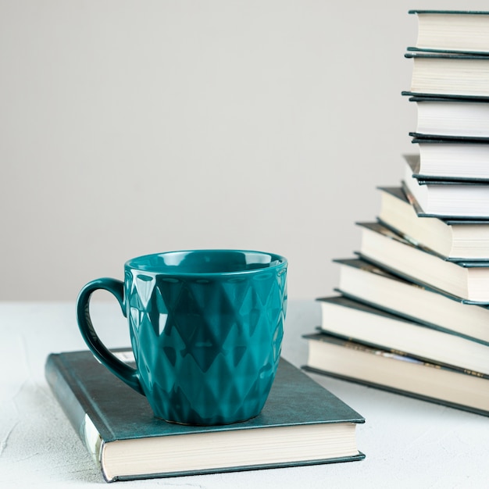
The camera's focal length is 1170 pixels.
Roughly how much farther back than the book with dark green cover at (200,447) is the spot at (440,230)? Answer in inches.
5.7 inches.
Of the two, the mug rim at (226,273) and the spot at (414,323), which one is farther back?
The spot at (414,323).
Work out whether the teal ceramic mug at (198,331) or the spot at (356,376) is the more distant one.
The spot at (356,376).
